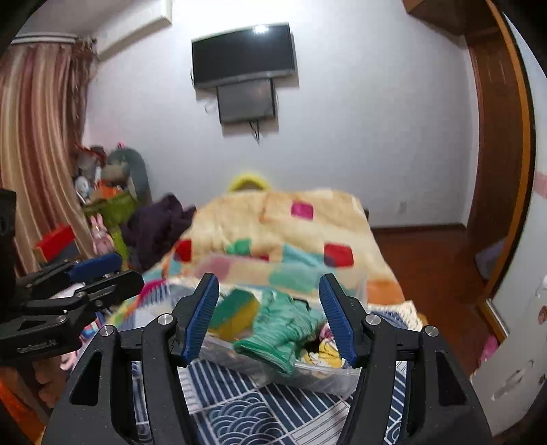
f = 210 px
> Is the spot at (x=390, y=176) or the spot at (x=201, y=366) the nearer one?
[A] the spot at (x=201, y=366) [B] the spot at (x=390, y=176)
A
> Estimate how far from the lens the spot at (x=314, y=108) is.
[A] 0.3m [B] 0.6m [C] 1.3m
C
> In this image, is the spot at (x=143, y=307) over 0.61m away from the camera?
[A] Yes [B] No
B
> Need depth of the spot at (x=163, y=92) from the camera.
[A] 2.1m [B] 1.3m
B
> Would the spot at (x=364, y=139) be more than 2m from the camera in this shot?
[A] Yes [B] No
B
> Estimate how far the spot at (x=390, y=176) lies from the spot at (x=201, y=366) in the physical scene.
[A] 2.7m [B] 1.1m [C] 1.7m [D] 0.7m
C
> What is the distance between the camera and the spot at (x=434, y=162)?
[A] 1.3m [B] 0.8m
A
